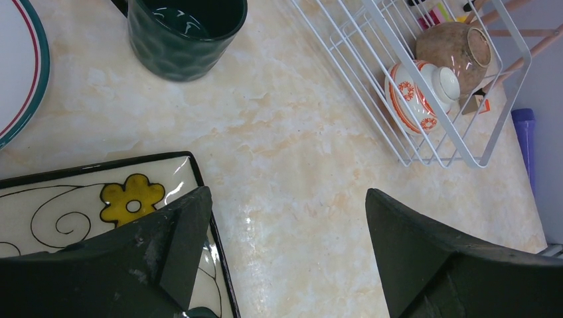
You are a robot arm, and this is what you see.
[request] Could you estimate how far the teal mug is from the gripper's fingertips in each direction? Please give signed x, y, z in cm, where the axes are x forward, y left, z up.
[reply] (14.4, 8.7, 16.3)
